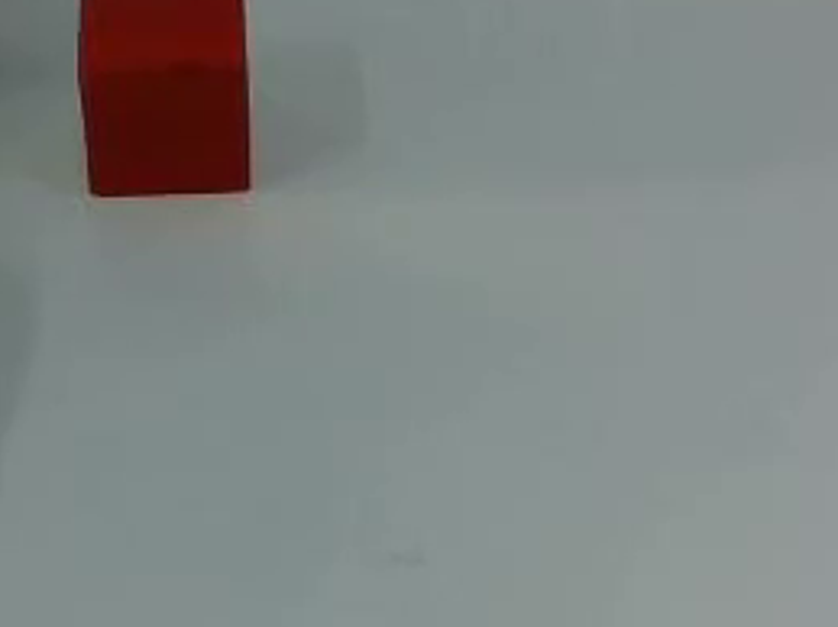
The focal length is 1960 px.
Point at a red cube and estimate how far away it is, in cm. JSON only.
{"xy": [166, 37], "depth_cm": 55.9}
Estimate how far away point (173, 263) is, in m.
0.573
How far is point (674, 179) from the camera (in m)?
0.584
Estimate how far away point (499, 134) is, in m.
0.602
